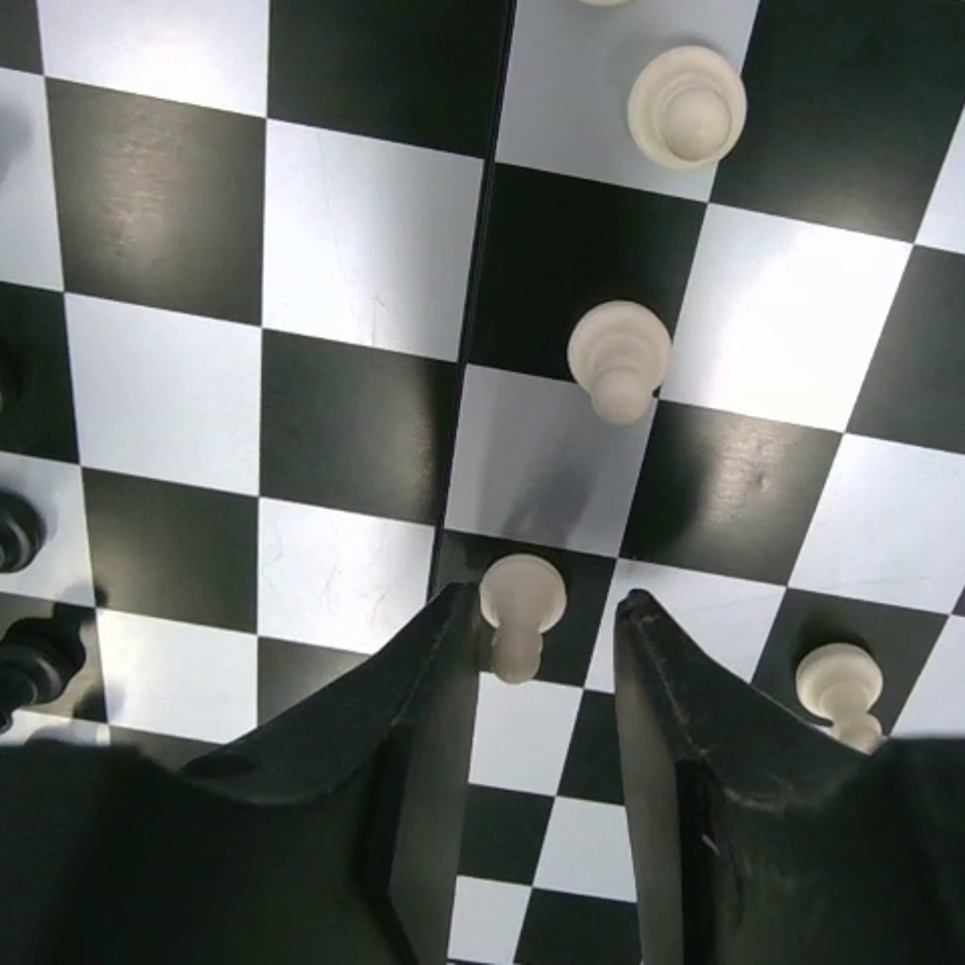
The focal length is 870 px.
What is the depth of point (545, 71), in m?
0.119
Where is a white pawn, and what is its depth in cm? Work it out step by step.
Position in the image: (521, 606)
Edges: (522, 553), (522, 682)
Span in the image = 682 - 553 = 129 px
Real span: about 2.3 cm
Distance = focal length * real span / span in the image = 870 * 2.3 / 129 = 15.5 cm
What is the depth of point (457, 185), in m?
0.127
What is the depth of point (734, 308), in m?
0.134
